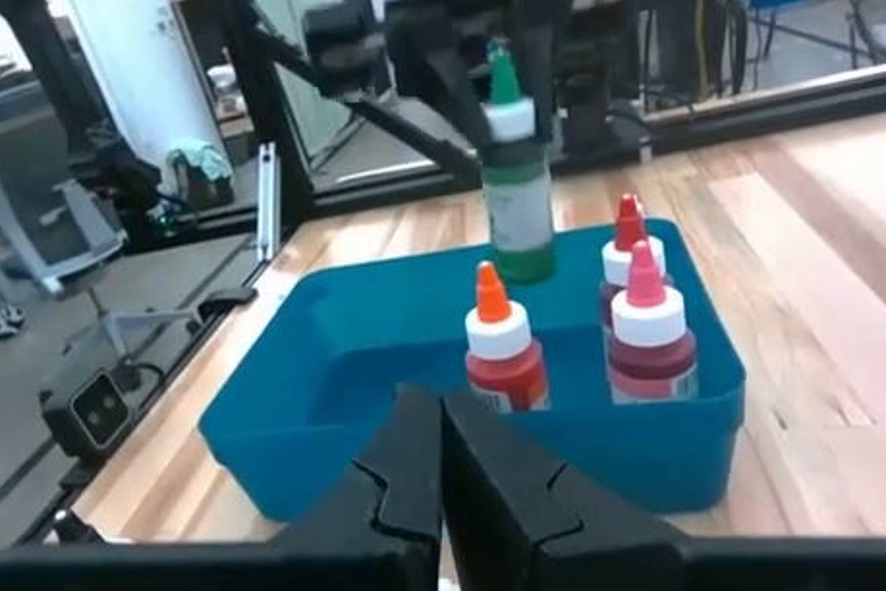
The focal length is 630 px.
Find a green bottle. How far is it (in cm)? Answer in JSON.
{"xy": [514, 159], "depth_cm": 31.7}
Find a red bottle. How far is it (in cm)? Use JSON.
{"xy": [504, 364], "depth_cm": 26.9}
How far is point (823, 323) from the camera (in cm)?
36.4
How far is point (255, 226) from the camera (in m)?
0.835
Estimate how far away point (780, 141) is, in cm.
62.5
